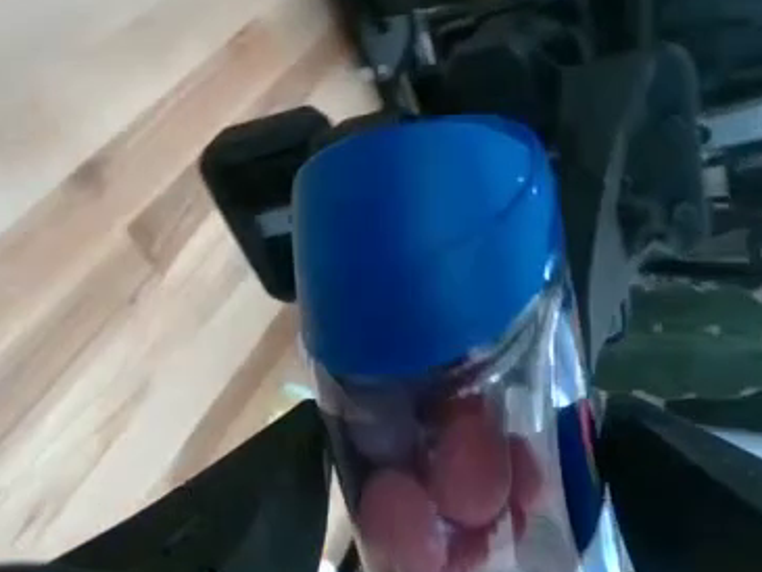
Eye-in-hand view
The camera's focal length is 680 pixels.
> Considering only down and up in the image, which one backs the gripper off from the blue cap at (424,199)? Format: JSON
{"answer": "down"}
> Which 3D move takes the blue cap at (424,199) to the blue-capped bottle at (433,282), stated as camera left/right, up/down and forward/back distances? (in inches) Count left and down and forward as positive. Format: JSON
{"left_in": 0.0, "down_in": 0.4, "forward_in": -0.1}
